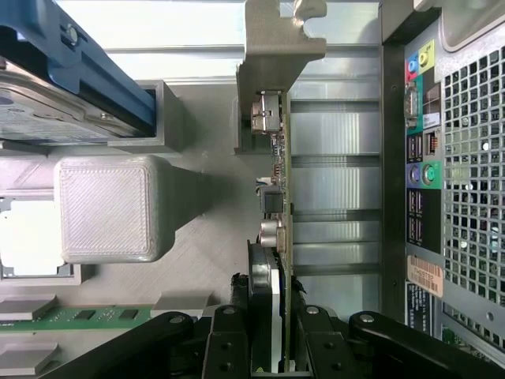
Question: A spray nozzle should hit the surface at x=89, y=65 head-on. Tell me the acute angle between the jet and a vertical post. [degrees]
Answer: Around 90 deg.

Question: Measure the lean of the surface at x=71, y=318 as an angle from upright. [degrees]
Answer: Around 7 deg.

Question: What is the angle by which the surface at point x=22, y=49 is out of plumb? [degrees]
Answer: Around 8 deg.

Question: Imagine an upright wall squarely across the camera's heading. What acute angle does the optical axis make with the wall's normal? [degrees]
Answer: Around 86 deg.

